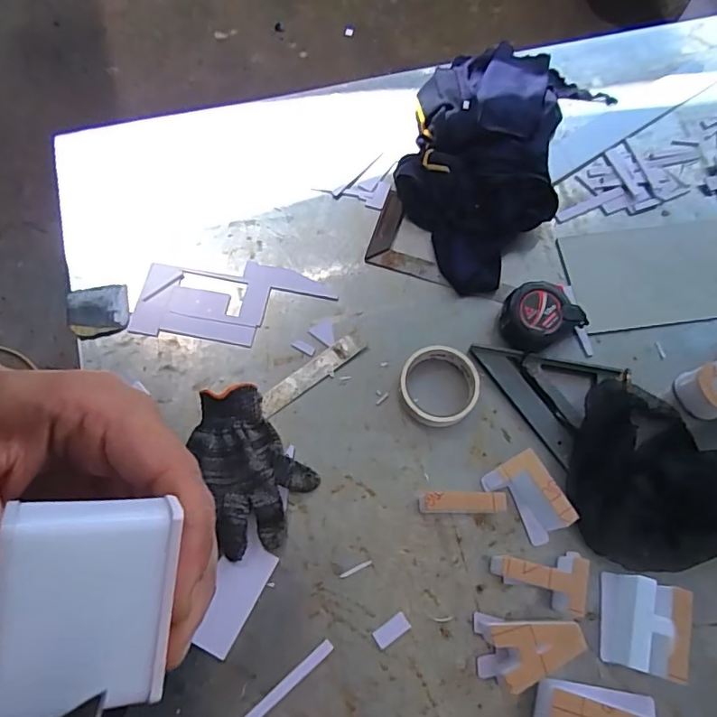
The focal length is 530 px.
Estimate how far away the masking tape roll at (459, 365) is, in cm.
60.5
